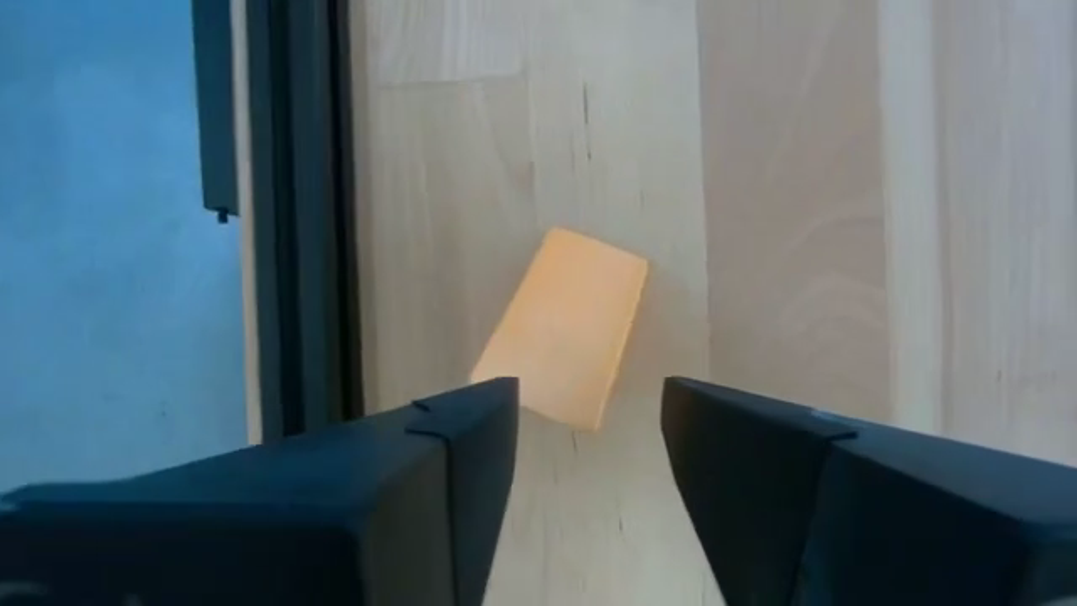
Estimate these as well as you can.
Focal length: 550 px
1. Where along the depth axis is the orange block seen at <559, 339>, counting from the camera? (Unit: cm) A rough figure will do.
It's about 15 centimeters away.
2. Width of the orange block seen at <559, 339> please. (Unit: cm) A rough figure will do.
The orange block seen at <559, 339>: about 3 centimeters.
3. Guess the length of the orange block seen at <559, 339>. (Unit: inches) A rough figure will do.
2 inches, roughly.
